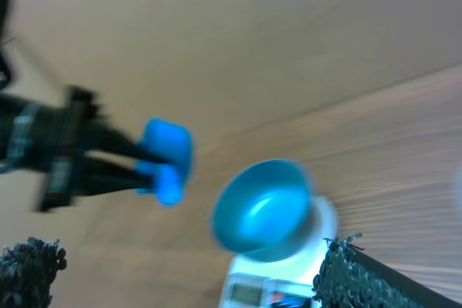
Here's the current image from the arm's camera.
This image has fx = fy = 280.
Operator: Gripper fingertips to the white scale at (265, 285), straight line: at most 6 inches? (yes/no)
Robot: no
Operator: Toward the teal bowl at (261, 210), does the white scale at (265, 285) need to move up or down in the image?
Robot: up
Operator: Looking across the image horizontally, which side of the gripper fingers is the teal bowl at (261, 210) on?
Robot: right
